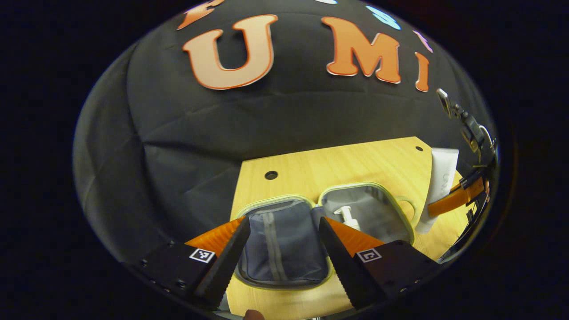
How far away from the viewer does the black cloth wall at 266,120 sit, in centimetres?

51.5 centimetres

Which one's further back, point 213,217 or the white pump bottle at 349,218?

point 213,217

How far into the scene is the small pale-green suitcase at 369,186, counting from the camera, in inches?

15.7 inches

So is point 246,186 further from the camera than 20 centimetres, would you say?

yes

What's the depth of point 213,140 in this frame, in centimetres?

54.6 centimetres

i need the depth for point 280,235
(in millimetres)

341 millimetres

